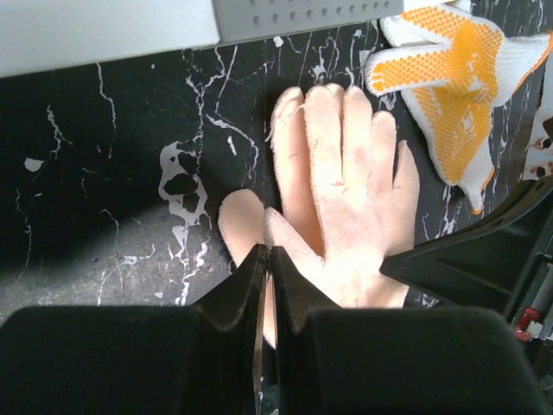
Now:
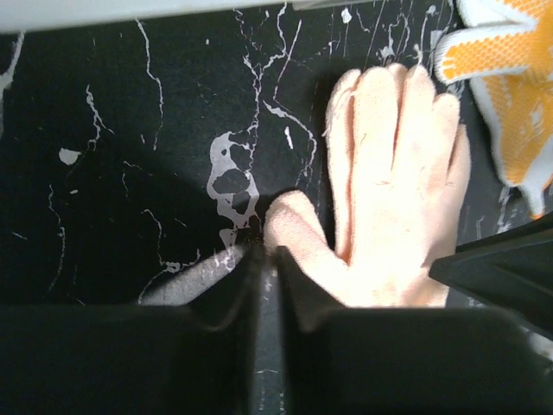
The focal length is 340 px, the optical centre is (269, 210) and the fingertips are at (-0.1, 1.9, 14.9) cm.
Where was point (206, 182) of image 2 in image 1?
[157, 185]
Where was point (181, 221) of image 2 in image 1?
[137, 219]
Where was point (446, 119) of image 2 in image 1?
[385, 132]
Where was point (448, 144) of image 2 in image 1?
[390, 153]
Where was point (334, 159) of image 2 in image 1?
[280, 163]
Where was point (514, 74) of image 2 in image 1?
[439, 86]
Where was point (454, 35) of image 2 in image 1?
[381, 53]
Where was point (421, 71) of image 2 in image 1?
[356, 90]
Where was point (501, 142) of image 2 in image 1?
[436, 145]
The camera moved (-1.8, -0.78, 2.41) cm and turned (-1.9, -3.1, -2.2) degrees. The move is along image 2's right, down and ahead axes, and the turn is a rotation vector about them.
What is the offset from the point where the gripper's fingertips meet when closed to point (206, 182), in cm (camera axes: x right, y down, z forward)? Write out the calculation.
Match in image 1: (157, 185)
Lens distortion: small
Corrected for the turn = (157, 185) rotated by (1.9, 3.1, 2.2) degrees = (178, 170)
Disparity in x = 178 - 206 = -28 px
Pixels from centre = 178 - 269 = -91 px
Depth = (focal length * move right - pixels from centre * move ahead) / disparity = (340 * (-1.8) - (-91) * 2.41) / (-28) = (-612 - (-219.31)) / (-28) = -392.69 / (-28) = 14.0 cm
Right of the camera = (x - centre x) * depth / focal length = (206 - 269) * 14.0 / 340 = -2.6 cm
Down from the camera = (y - centre y) * depth / focal length = (182 - 210) * 14.0 / 340 = -1.2 cm
Offset = (right, down, depth) - fingertips = (-2.6, -1.2, 14.0) - (-0.1, 1.9, 14.9) = (-2.5, -3.1, -0.9) cm
Between the fingers? no
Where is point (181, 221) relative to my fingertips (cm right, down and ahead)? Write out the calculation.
Match in image 1: (137, 219)
Lens distortion: small, but there's too little parallax to triangulate reliably
Depth by eye: about 13.9 cm
Right of the camera = (x - centre x) * depth / focal length = (181 - 269) * 13.9 / 340 = -3.6 cm
Down from the camera = (y - centre y) * depth / focal length = (221 - 210) * 13.9 / 340 = 0.4 cm
Offset = (right, down, depth) - fingertips = (-3.6, 0.4, 13.9) - (-0.1, 1.9, 14.9) = (-3.5, -1.5, -1.0) cm
Between the fingers? maybe
